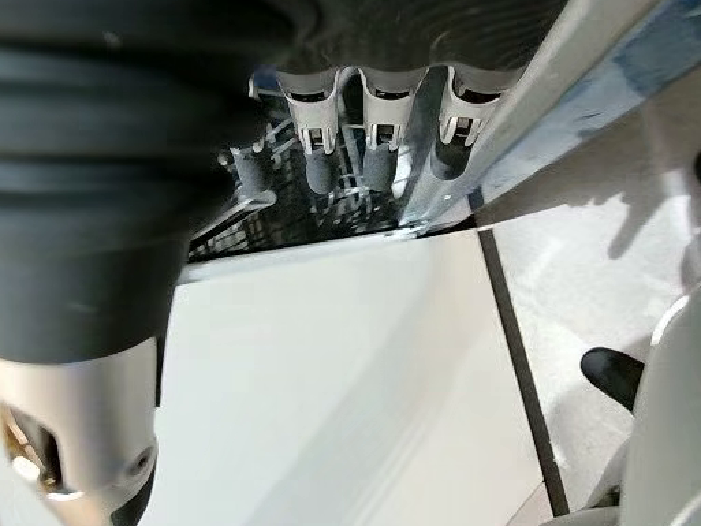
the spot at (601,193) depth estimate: 704 millimetres
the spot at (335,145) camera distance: 188 millimetres
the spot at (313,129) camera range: 166 millimetres
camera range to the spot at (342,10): 71 millimetres
